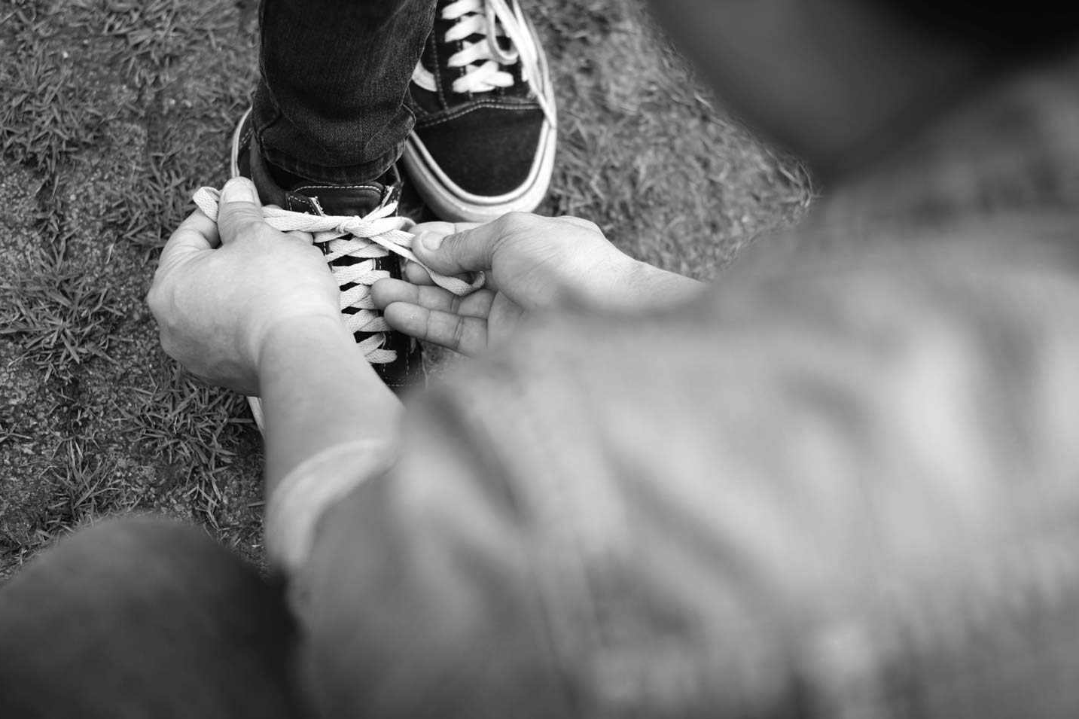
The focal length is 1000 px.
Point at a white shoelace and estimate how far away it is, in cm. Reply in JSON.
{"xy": [359, 274], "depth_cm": 62.5}
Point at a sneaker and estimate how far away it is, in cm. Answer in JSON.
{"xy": [482, 92], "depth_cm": 68.0}
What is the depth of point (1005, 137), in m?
0.272
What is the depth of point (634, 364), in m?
0.268
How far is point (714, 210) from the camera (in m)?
0.756
